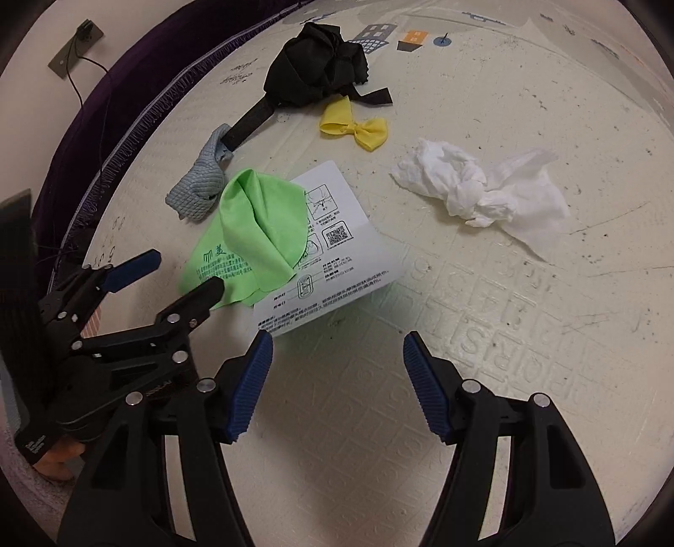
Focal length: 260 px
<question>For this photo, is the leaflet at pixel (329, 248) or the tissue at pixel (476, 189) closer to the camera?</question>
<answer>The tissue, it seems.</answer>
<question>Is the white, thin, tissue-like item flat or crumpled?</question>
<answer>crumpled</answer>
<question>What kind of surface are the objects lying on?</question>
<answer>a pale mat with embossed letters</answer>
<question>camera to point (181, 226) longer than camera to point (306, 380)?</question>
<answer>yes</answer>
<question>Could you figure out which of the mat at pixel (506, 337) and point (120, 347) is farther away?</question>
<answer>It's the mat at pixel (506, 337).</answer>
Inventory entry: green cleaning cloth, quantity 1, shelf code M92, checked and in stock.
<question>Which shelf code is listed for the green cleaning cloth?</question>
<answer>M92</answer>
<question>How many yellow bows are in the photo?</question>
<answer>one</answer>
